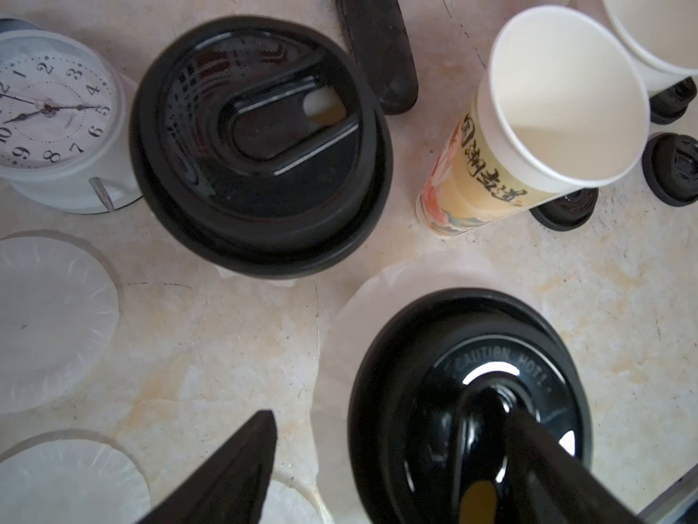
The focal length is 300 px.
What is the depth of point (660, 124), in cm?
38.4
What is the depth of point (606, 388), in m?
0.311
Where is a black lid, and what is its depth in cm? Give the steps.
Position in the image: (676, 159)
Edges: (663, 134), (691, 203)
Apparent span = √((691 - 663)² + (203 - 134)²) = 74 px
Actual span ≈ 8.7 cm
Distance = focal length × actual span / apparent span = 300 × 8.7 / 74 = 35.3 cm
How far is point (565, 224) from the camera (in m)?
0.322
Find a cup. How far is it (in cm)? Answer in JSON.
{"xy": [551, 77], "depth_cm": 16.8}
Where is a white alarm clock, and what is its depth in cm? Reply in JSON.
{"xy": [48, 99], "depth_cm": 20.9}
